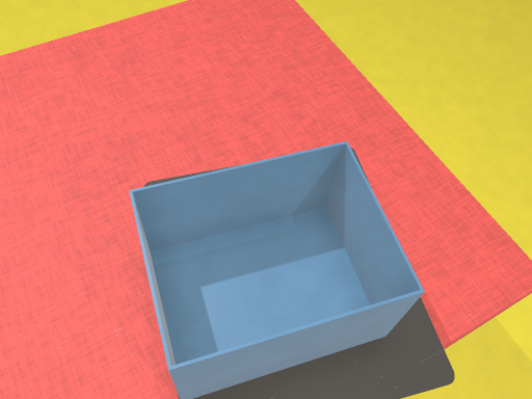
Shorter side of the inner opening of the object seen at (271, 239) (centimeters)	19.6
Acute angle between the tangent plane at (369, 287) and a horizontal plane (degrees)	90
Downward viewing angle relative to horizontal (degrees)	58
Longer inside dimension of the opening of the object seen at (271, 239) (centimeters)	25.7
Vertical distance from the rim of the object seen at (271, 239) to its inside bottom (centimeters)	14.7
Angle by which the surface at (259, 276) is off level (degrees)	0
